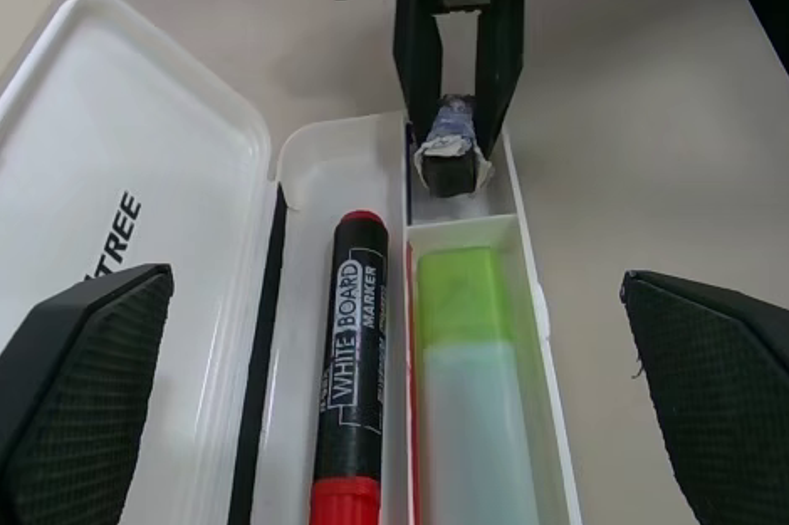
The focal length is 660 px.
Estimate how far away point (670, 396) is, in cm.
8.9
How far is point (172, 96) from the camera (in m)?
0.212
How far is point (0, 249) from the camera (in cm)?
14.8
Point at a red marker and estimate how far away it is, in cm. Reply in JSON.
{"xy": [346, 488], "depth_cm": 16.9}
